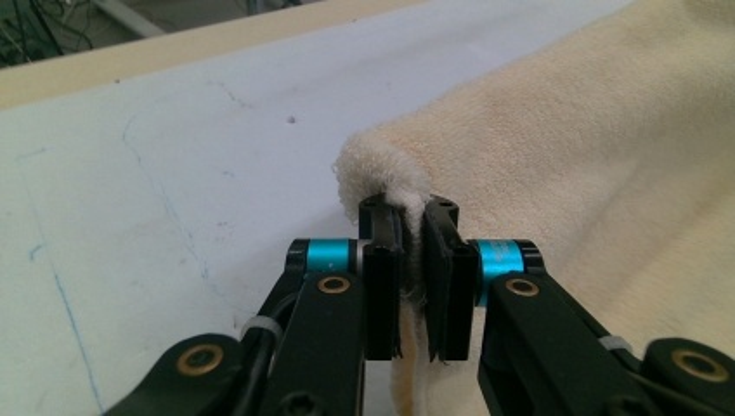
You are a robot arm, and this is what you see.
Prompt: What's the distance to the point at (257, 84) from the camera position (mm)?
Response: I'd say 267 millimeters.

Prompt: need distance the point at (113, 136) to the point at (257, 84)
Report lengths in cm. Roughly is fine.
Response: approx 10 centimeters

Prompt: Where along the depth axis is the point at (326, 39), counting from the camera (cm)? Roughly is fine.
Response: It's about 32 centimeters away.

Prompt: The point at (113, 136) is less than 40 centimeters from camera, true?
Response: yes

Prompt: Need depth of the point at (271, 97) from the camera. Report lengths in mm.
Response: Maybe 259 millimeters.

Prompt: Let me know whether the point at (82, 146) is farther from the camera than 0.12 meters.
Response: yes

